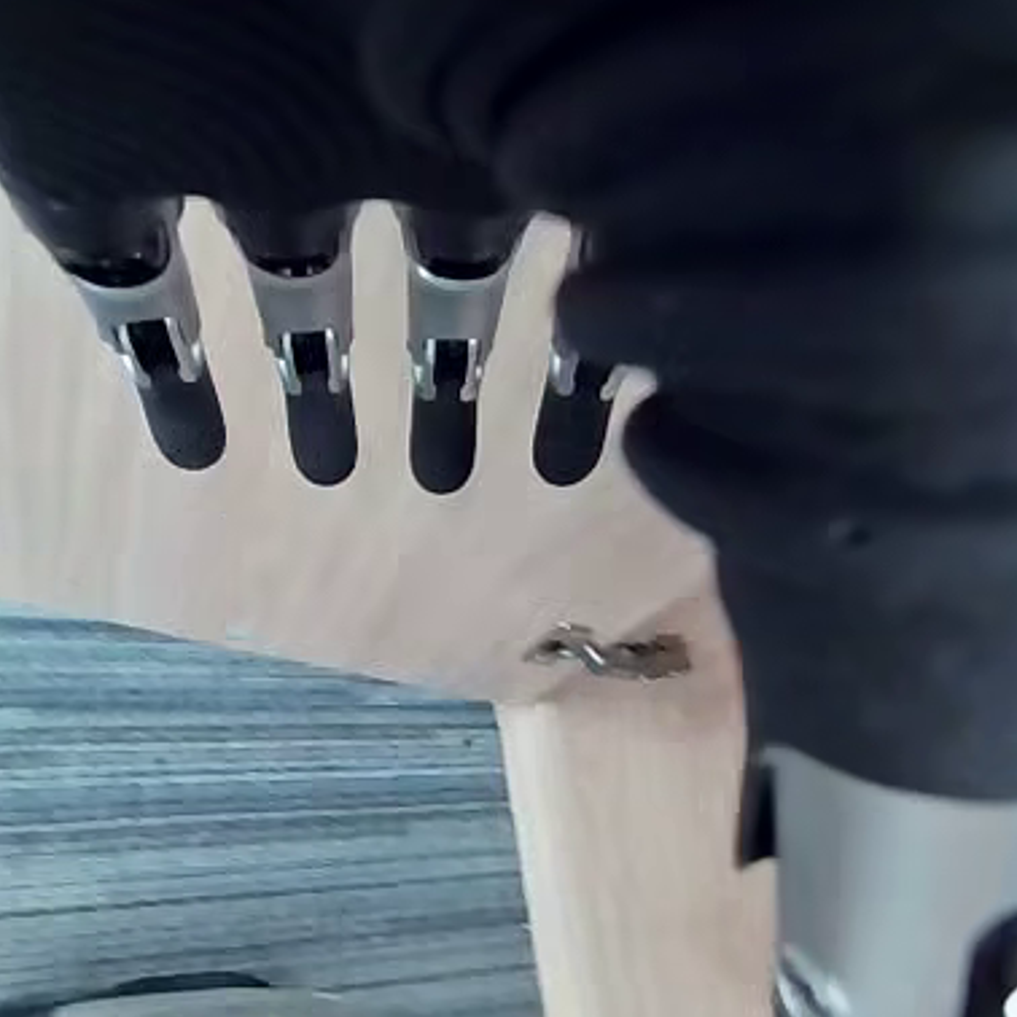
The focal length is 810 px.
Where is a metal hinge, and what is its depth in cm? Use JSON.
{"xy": [657, 657], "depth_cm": 52.7}
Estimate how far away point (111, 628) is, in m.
0.601
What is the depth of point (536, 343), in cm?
28.5
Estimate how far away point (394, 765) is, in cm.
63.1
